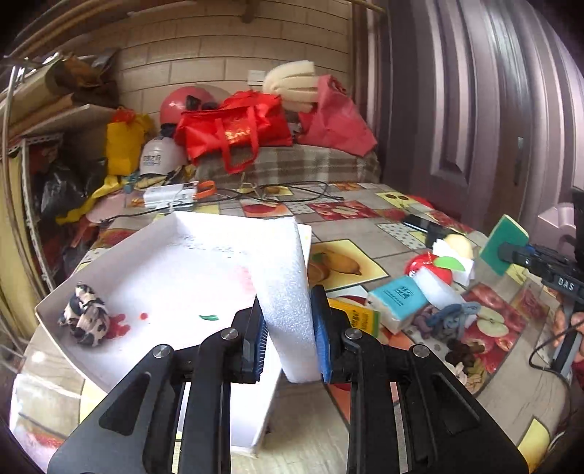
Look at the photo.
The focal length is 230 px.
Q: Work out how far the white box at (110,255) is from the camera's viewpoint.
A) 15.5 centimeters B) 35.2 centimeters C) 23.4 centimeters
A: C
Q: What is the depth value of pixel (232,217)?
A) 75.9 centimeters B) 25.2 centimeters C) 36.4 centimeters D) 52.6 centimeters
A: C
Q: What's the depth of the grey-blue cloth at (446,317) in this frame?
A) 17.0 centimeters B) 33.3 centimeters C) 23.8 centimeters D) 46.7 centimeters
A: A
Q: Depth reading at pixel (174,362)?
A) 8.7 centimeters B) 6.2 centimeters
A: B
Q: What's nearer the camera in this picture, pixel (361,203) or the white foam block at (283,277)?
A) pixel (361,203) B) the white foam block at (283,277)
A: B
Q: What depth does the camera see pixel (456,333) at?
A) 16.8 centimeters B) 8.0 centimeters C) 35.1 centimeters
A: A
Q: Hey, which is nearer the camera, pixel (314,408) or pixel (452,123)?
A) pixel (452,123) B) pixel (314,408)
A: B
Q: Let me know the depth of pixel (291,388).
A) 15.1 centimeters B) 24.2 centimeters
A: A
